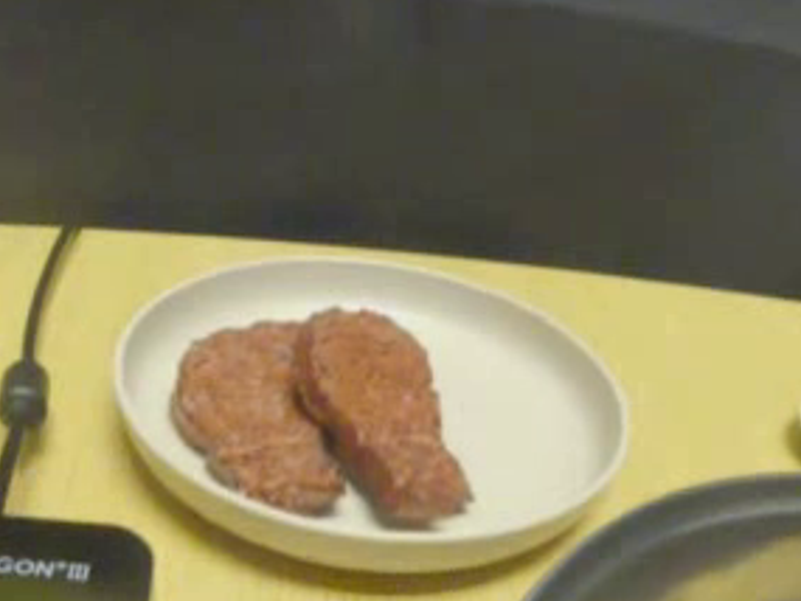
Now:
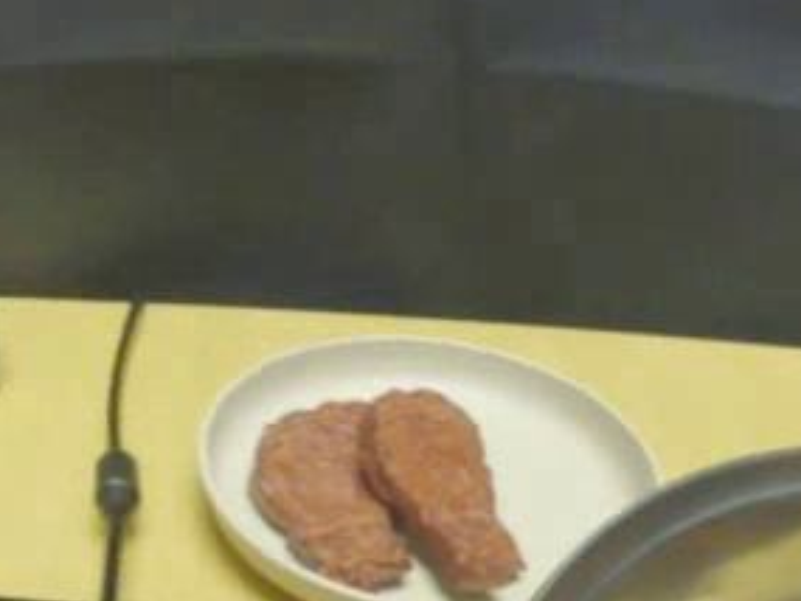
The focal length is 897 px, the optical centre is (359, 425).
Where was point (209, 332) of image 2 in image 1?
[142, 253]
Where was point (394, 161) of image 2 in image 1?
[348, 87]
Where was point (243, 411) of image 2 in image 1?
[168, 327]
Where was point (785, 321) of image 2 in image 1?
[757, 273]
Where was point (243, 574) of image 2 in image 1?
[151, 490]
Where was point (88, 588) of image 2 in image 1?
out of view
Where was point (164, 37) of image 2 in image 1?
out of view
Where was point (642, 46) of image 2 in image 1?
out of view
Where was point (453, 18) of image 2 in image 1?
out of view
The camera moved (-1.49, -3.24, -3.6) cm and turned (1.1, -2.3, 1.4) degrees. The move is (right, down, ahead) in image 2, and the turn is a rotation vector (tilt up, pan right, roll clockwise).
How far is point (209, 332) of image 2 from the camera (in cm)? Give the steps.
Match in image 1: (142, 253)
Lens distortion: too large to triangulate
Depth ~ 55.6 cm
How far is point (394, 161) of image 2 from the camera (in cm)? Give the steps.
Match in image 1: (348, 87)
Lens distortion: too large to triangulate
Depth ~ 56.5 cm
